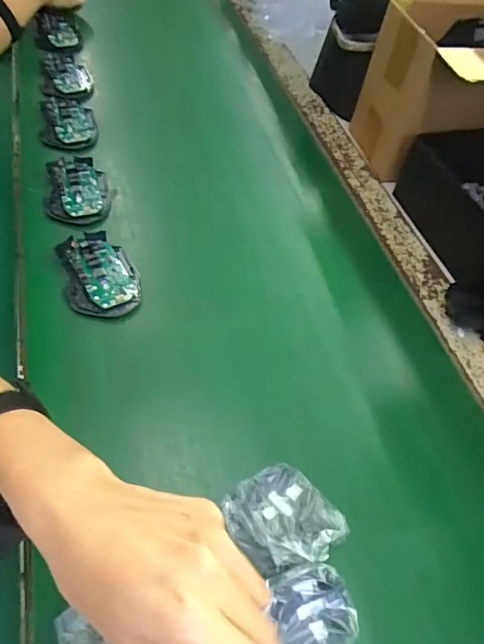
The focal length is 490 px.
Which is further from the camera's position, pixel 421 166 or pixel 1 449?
pixel 421 166

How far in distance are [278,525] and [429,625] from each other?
0.434 feet

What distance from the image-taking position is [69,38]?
3.128 ft

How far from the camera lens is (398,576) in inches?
14.81

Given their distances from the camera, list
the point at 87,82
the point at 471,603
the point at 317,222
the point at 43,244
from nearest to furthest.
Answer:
1. the point at 471,603
2. the point at 43,244
3. the point at 317,222
4. the point at 87,82

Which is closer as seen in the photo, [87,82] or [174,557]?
[174,557]

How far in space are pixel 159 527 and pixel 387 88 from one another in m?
0.646

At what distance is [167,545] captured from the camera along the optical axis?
0.701ft

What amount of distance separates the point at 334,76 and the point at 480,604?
0.763m

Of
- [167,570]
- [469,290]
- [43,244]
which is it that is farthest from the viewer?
[43,244]

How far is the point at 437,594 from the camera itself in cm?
36.7

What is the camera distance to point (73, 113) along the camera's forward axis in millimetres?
744

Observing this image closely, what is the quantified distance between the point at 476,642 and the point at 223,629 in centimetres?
24.9

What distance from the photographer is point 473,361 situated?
0.496 metres

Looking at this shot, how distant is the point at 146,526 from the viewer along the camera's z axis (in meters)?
0.222

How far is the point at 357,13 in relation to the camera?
735mm

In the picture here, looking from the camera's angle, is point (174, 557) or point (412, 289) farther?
point (412, 289)

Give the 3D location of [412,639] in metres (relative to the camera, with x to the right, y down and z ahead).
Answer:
(0.122, 0.229, 0.350)

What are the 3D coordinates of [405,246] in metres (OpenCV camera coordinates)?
(0.195, -0.090, 0.597)

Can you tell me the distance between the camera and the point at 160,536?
0.712 ft

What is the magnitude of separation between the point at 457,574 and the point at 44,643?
0.312m

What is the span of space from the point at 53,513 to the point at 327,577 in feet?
0.629

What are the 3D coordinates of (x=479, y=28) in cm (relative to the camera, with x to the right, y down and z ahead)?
(31.1, -38.4, 66.6)
